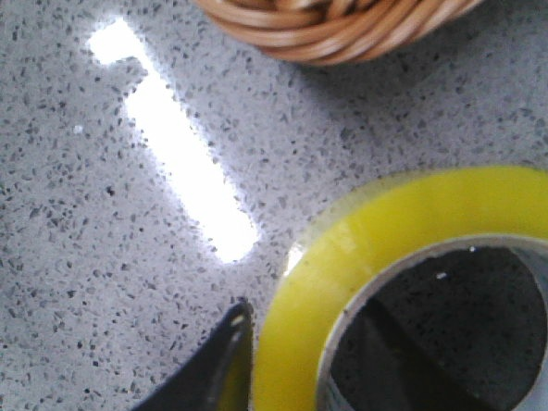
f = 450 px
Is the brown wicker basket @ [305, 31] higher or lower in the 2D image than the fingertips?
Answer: higher
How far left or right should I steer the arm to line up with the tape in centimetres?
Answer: 2.0 to the right
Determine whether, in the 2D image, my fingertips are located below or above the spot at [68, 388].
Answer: above
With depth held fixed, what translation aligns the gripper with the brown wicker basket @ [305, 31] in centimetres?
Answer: 0.0 to the right, then 7.3 up
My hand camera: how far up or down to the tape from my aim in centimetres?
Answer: 3.7 up
